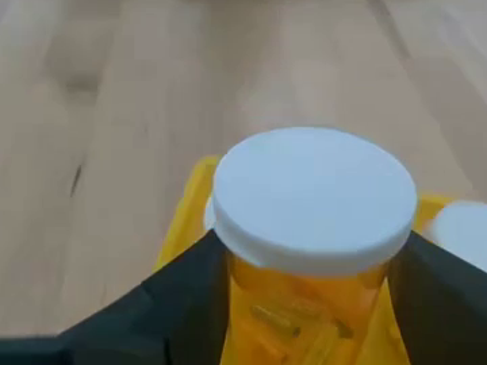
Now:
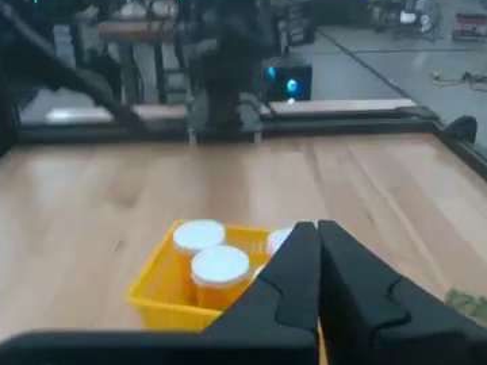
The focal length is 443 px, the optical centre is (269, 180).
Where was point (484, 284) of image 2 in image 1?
out of view
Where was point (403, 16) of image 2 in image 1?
out of view
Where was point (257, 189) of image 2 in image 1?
[306, 65]
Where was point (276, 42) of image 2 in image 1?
out of view
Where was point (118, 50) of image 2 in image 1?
out of view
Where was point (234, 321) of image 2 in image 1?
on the gripper
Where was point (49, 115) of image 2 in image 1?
out of view
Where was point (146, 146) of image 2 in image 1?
out of view
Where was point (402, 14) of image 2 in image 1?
out of view
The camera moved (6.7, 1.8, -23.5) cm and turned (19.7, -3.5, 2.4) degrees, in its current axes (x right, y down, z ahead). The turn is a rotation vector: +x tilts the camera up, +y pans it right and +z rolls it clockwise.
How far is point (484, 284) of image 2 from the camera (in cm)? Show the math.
In image 1: out of view, so can't triangulate
Estimated depth ≈ 43.1 cm
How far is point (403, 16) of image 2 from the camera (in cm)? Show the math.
In image 1: out of view, so can't triangulate
Estimated depth ≈ 449.8 cm
